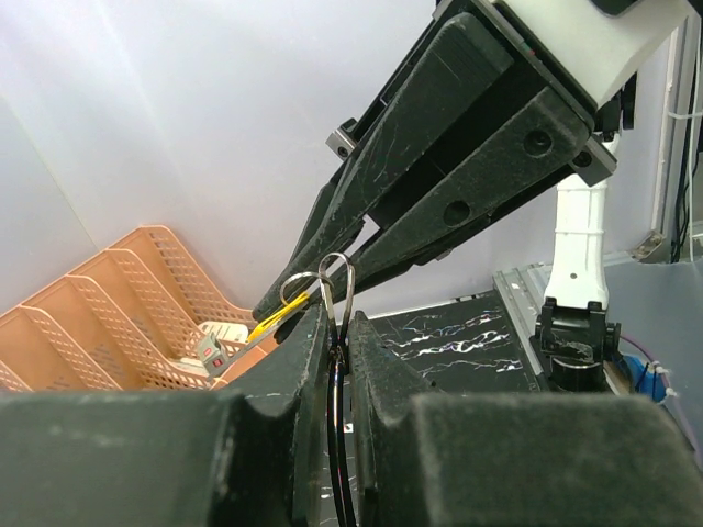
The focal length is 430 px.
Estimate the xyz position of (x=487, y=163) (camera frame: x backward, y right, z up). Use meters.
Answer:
(-0.137, 0.046, 0.033)

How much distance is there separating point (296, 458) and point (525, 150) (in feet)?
0.366

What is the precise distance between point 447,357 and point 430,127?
23.58 inches

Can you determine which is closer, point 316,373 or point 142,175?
point 316,373

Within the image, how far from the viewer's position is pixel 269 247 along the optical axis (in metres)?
0.807

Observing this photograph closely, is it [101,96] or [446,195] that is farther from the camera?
[101,96]

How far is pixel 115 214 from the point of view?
799 millimetres

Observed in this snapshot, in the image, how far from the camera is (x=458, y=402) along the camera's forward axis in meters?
0.033

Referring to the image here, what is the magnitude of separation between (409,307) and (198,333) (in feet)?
1.301

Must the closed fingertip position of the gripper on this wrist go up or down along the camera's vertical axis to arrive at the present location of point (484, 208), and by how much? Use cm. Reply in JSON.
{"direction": "up", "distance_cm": 3.8}

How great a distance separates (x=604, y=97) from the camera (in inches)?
5.38

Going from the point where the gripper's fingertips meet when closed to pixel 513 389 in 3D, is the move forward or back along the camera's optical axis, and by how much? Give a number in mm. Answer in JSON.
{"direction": "forward", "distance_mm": 454}

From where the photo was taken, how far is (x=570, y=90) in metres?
0.134

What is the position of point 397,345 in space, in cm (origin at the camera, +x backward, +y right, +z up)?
(-74.3, 9.2, -13.6)

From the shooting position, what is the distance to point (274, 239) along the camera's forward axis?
2.616ft

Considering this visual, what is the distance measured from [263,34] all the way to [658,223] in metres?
0.711

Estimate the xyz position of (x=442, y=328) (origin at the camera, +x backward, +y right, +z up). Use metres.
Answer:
(-0.749, 0.171, -0.108)

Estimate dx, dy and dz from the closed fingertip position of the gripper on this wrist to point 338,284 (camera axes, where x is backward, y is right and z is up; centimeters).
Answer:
(-1.1, 0.0, 1.2)

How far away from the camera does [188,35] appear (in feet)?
2.056

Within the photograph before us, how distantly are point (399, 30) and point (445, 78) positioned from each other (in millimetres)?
550

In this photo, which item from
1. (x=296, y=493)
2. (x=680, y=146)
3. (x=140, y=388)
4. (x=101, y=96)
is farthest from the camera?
(x=140, y=388)

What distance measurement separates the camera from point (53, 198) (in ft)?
2.524

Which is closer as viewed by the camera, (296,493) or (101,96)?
(296,493)

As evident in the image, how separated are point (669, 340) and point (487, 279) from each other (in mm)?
302

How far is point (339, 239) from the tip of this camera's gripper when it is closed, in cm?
2.8

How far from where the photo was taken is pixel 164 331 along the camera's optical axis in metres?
0.833

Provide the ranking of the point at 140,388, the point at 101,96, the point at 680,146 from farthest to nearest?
the point at 140,388, the point at 101,96, the point at 680,146
